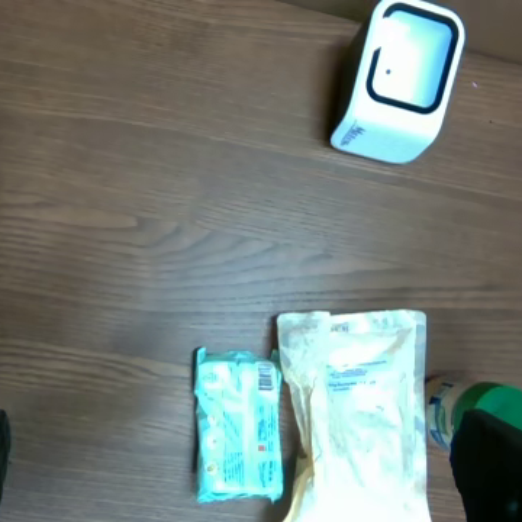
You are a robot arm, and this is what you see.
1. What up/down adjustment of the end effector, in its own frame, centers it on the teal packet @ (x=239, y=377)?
down: 19.4 cm
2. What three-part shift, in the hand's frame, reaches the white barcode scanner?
right: 15.9 cm, up: 6.2 cm, forward: 38.6 cm
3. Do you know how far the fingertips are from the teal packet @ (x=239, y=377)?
about 31.5 cm
